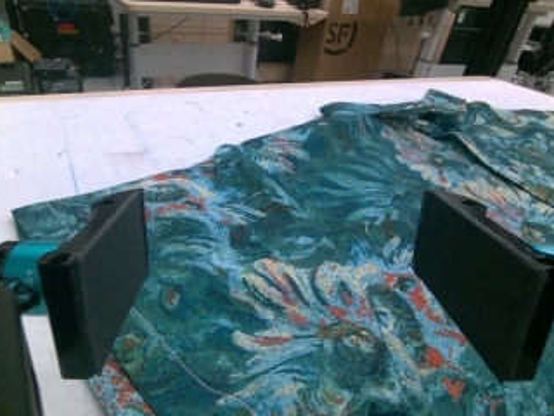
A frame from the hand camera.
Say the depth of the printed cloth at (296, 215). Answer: The depth is 8.9 in.
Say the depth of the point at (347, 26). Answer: The depth is 101.4 in.
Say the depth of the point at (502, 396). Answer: The depth is 5.9 in.
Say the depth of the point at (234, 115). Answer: The depth is 14.1 in.
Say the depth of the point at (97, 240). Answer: The depth is 2.8 in.
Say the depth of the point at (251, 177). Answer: The depth is 9.8 in.
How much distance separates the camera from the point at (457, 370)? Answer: Approximately 6.0 in.
